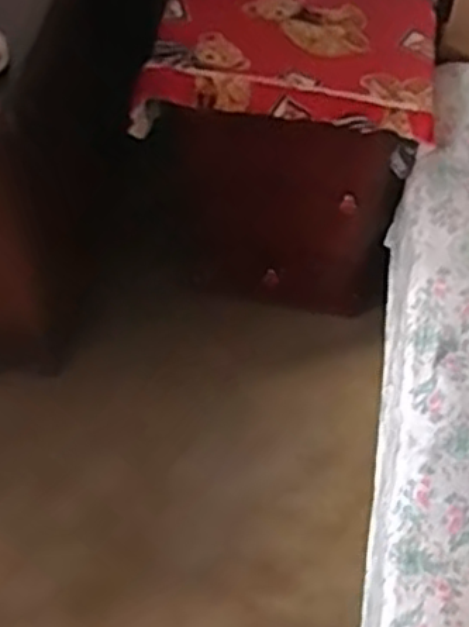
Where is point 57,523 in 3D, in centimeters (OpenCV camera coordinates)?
(-31.6, 37.3, 147.2)

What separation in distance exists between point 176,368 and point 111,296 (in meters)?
0.178

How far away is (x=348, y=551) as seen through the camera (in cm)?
139.3

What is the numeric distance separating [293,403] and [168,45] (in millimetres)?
632

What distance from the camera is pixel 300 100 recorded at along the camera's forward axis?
4.178 feet

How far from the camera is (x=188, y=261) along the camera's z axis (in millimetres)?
1541

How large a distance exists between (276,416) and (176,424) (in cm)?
18.7

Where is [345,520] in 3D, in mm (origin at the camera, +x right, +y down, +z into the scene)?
(195, 362, 1427)

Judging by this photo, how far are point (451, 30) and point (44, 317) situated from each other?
81.6cm

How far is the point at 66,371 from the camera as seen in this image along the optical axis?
154.4 centimetres

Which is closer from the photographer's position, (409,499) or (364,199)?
(409,499)

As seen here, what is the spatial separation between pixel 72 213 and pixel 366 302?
55.2 centimetres

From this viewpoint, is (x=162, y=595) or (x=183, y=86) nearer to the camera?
(x=183, y=86)

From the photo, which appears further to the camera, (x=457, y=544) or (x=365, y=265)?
(x=365, y=265)

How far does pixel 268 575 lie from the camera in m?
1.404

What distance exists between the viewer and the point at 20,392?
1.547 meters

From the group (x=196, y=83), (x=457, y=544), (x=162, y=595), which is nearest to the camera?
(x=457, y=544)

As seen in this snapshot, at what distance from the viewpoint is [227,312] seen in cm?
159.1

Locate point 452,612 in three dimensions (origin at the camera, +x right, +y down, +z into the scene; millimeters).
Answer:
(238, 324, 865)

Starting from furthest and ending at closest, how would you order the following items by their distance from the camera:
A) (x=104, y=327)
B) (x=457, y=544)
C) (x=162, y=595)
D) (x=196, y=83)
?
1. (x=104, y=327)
2. (x=162, y=595)
3. (x=196, y=83)
4. (x=457, y=544)

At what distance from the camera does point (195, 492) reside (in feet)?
4.947

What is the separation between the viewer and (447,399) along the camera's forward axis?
1.029 metres

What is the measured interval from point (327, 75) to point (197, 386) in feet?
1.956
